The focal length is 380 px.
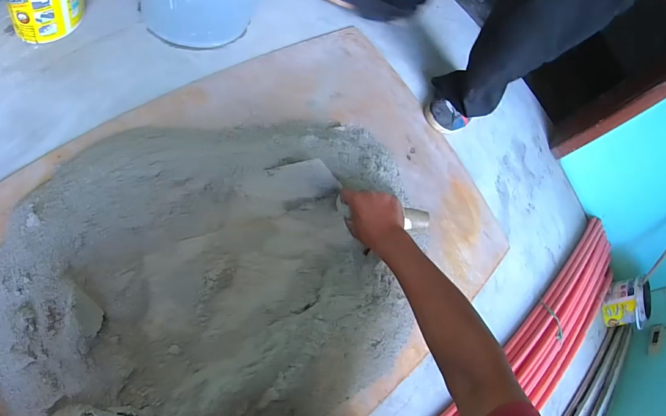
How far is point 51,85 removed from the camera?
0.524 m

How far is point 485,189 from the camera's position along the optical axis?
927mm

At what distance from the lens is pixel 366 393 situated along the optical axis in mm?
610

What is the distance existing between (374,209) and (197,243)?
27.5 cm

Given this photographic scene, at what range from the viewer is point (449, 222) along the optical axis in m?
0.824

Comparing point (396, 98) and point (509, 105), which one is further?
point (509, 105)

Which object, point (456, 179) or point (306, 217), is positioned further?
point (456, 179)

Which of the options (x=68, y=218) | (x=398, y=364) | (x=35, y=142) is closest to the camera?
(x=68, y=218)

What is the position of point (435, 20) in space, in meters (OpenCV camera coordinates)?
(0.364, -0.591, 1.075)

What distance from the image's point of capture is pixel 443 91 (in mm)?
896

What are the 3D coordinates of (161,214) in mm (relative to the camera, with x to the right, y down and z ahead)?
(-255, 9, 519)

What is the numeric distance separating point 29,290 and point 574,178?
5.284ft

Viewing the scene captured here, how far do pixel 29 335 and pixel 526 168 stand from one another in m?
1.277

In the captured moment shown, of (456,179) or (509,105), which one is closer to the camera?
(456,179)

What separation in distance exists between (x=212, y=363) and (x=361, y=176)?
391 millimetres

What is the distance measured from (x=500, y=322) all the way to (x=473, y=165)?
1.281ft

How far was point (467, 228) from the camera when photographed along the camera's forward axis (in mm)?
845

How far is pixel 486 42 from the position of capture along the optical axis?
706mm

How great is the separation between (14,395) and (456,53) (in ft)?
4.299

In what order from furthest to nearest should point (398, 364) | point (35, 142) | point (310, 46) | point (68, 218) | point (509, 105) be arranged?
1. point (509, 105)
2. point (310, 46)
3. point (398, 364)
4. point (35, 142)
5. point (68, 218)

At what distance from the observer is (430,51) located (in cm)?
101.4

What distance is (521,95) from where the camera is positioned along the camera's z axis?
3.961ft

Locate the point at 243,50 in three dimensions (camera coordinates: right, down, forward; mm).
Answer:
(-173, -339, 734)
